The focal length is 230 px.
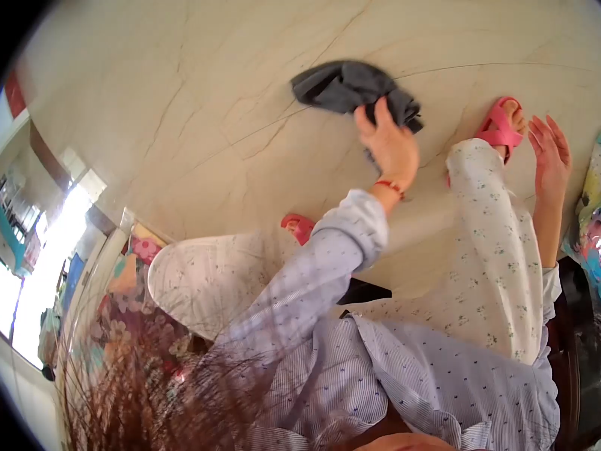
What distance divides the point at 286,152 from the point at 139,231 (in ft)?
2.304

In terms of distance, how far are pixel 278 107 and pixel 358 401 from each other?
0.443m

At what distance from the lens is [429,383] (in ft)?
0.498

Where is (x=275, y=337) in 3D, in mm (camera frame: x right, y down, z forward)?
(-27, 109, 209)

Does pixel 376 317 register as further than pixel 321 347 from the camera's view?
Yes

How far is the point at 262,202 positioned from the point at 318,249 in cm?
35.3

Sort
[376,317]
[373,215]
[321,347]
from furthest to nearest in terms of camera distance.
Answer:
[376,317] > [373,215] > [321,347]

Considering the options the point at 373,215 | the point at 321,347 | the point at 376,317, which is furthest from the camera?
the point at 376,317

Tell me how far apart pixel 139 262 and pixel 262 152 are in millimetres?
644

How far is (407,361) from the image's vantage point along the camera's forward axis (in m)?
0.178

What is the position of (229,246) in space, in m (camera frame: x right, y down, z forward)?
(-0.141, 0.040, 0.446)

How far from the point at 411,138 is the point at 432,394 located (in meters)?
0.341

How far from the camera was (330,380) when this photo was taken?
161mm

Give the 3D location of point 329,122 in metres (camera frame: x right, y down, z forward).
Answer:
(0.049, -0.186, 0.391)

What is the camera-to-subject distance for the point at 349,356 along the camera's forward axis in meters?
0.181

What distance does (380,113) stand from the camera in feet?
1.024

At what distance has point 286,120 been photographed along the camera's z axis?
408mm

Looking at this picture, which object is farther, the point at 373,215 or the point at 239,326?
the point at 373,215

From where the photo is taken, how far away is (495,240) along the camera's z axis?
0.199 metres

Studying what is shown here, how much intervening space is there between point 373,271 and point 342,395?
2.392 feet

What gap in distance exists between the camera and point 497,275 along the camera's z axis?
7.04 inches

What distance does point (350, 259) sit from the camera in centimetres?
28.4
